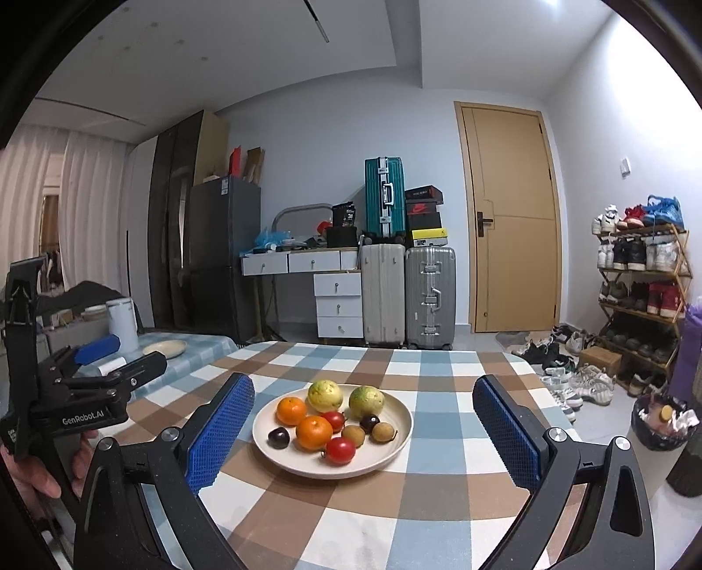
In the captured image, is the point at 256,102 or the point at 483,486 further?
the point at 256,102

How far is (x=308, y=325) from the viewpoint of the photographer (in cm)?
241.0

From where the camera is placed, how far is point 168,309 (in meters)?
2.196

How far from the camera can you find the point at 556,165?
208.6 centimetres

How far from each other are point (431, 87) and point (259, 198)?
2.211 metres

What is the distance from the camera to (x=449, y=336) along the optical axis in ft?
6.182

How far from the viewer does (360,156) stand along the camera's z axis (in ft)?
7.783

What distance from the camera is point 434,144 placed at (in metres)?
2.292

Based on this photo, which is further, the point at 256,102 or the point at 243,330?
the point at 256,102

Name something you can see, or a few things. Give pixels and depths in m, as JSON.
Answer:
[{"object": "table", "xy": [395, 518], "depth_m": 0.169}]

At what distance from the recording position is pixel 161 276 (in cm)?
215.4

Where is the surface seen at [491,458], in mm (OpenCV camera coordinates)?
(135, 165, 227)

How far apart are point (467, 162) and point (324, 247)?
1665 mm

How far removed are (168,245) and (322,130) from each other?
6.442 ft

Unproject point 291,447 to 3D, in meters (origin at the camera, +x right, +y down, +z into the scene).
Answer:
(-0.081, 0.162, 0.264)

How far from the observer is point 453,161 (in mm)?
2294

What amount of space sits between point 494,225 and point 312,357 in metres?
2.363
